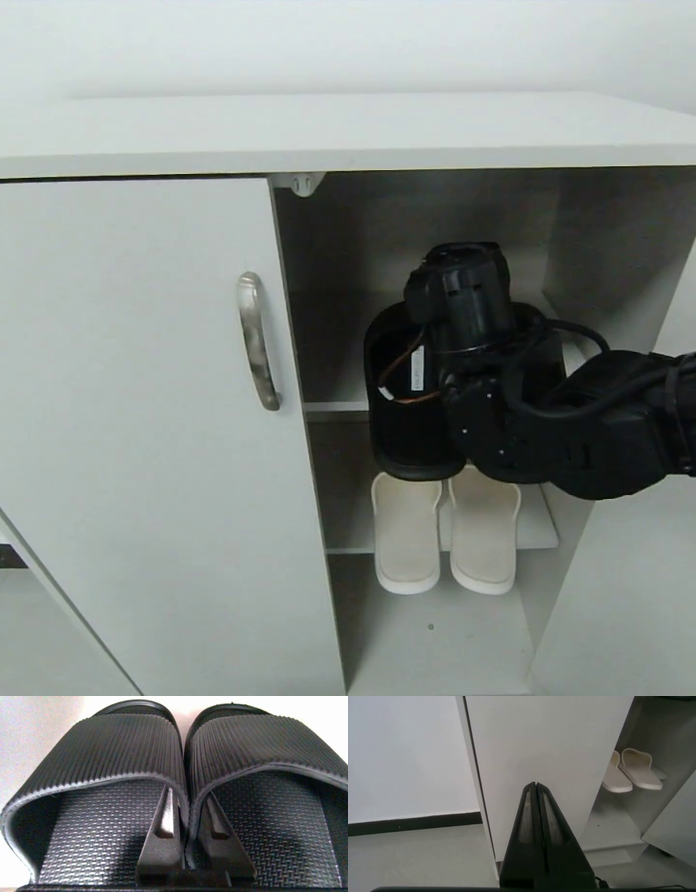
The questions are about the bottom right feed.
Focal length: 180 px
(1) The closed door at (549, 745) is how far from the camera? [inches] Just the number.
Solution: 10.7
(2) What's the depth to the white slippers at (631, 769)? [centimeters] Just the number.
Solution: 45.4
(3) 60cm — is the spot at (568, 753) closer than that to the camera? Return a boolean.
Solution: True
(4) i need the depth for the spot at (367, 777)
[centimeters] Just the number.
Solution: 57.1
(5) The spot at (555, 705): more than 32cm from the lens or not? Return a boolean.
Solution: False
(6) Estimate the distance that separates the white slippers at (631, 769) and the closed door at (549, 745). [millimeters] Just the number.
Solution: 301
